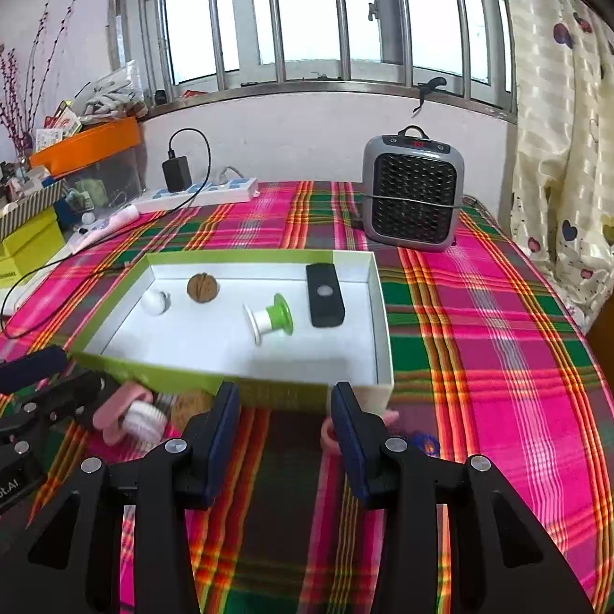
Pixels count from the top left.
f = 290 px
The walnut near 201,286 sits 10 in from the camera.
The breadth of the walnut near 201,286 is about 1 in.
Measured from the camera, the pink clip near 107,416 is 6 in away.
